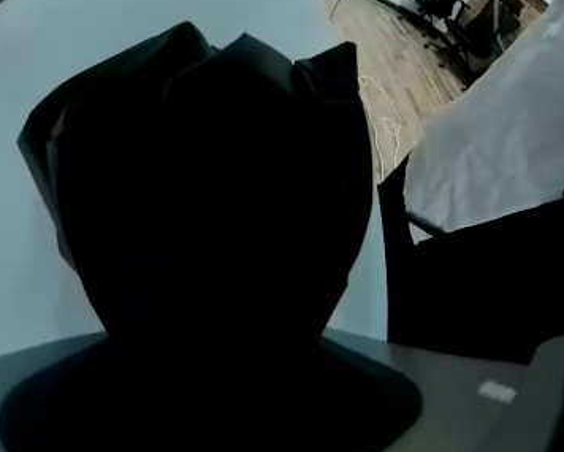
Question: What's the straight distance from the point at [411, 62] over to the point at [425, 111]?
A) 0.37 meters
B) 1.54 meters
C) 0.76 meters
D) 3.14 meters
Answer: C

Question: Tell me the distance from the viewpoint to the point at [425, 111].
A) 2.49 meters
B) 3.66 meters
C) 1.69 meters
Answer: C

Question: What's the length of the vector from the point at [398, 73] to the point at [409, 49]?
A) 1.72 meters
B) 0.78 meters
C) 3.77 meters
Answer: B

